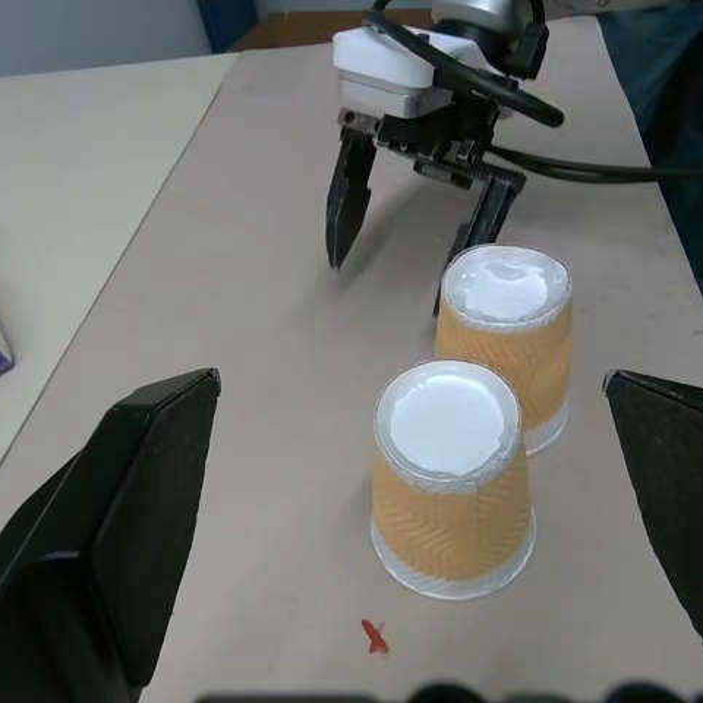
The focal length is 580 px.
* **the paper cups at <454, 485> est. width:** 58mm.
